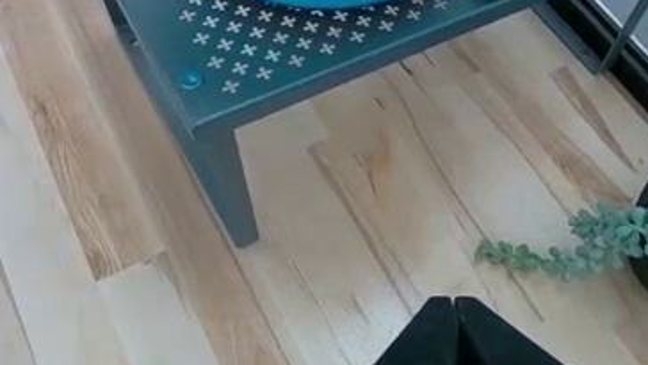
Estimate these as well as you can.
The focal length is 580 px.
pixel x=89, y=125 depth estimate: 426 millimeters.
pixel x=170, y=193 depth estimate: 397 millimeters.
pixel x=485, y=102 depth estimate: 432 millimeters.
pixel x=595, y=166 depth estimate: 401 millimeters.
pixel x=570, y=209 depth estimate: 384 millimeters.
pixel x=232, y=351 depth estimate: 342 millimeters.
